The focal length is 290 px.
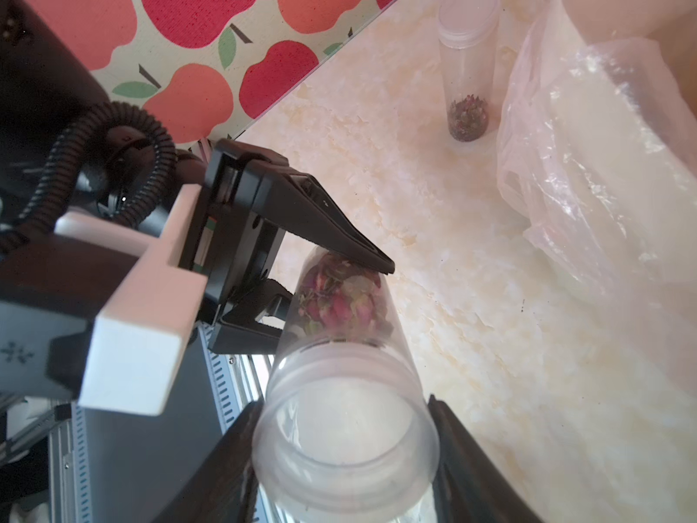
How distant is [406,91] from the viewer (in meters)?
0.470

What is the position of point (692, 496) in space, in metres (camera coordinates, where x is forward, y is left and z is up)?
(0.285, -0.319, -0.204)

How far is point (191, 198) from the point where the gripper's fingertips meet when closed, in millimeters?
112

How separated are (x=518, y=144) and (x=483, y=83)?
190 mm

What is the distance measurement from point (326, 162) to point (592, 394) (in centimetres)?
45.6

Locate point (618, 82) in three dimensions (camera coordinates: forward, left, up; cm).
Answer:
(12.8, -11.9, 7.4)

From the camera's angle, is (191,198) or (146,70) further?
(146,70)

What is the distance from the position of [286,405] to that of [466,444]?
4.7cm

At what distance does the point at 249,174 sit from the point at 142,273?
0.217ft

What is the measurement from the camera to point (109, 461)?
0.554 metres

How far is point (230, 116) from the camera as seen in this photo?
620mm

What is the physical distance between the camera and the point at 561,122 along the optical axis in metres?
0.153

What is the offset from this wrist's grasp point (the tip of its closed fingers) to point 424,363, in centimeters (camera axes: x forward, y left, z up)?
(29.1, -10.1, -7.6)

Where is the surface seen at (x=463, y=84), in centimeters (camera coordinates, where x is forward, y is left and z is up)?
(32.3, -12.7, 18.4)

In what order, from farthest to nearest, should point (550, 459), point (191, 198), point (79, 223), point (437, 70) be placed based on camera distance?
1. point (437, 70)
2. point (550, 459)
3. point (191, 198)
4. point (79, 223)

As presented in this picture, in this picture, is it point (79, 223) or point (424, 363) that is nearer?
point (79, 223)

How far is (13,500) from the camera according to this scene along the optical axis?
2.063ft

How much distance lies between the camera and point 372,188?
1.509ft

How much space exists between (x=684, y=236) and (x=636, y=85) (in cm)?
6.5

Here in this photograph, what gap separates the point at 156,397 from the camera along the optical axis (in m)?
0.079

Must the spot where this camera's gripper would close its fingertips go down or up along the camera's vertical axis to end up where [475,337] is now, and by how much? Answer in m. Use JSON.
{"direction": "down", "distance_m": 0.041}

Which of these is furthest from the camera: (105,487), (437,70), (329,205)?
(105,487)

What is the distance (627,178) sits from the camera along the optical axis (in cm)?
13.4

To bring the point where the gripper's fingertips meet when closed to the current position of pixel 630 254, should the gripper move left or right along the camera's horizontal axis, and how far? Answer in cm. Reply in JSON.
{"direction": "right", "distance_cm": 14.0}

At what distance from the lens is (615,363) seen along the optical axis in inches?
12.60

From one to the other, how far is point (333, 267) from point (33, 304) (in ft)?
0.363
